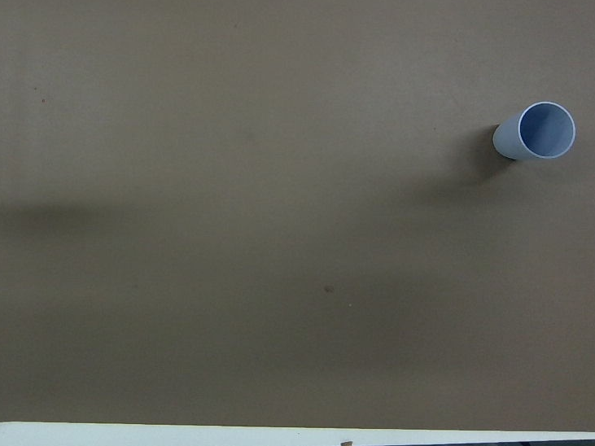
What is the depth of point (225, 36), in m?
0.876
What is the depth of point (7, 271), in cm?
83.5
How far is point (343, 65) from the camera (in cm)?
87.2
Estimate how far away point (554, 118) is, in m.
0.790
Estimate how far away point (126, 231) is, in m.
0.842
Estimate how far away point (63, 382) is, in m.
0.819
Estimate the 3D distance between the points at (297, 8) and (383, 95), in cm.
19.3
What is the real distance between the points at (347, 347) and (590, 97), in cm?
54.3
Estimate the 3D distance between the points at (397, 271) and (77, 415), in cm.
52.2
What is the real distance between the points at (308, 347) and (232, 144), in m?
0.328
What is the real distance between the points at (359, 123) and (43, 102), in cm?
49.0
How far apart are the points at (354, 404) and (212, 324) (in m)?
0.239
